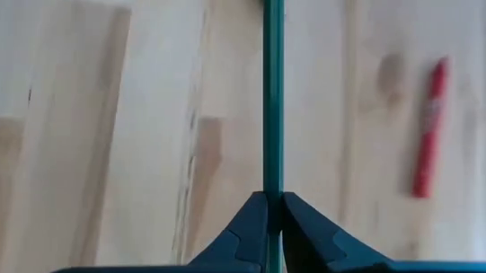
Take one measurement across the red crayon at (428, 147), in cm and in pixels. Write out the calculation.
Actual size ≈ 8.7 cm
Edges: (421, 196), (441, 59)
Size in the image = √((441 − 421)² + (196 − 59)²) = 138 px
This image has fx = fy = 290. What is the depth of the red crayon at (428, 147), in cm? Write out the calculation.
Depth = focal length × actual size ÷ size in the image = 290 × 8.7 ÷ 138 = 18.3 cm
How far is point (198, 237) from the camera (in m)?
0.152
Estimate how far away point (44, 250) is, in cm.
14.2
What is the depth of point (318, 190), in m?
0.163
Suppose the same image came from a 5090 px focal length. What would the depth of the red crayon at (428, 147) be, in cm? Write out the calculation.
Depth = focal length × actual size ÷ size in the image = 5090 × 8.7 ÷ 138 = 320.9 cm
